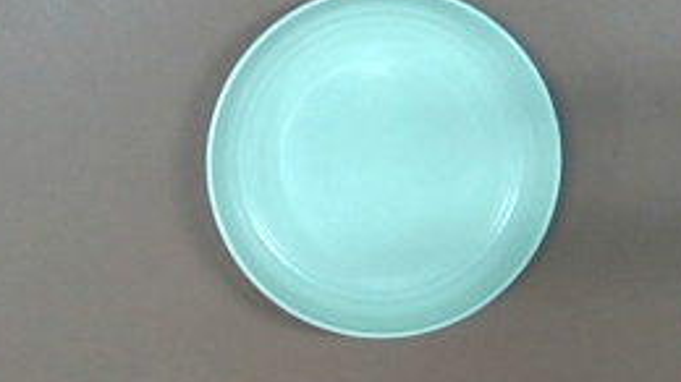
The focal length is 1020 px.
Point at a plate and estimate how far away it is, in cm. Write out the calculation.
Pixel: (388, 160)
Edges: (205, 162), (561, 162)
Size in pixels = 561 - 205 = 356 px
Real size: about 18.2 cm
Depth = focal length * real size / size in pixels = 1020 * 18.2 / 356 = 52.1 cm
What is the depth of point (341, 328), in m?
0.533
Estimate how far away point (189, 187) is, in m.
0.541
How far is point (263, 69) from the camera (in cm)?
52.1
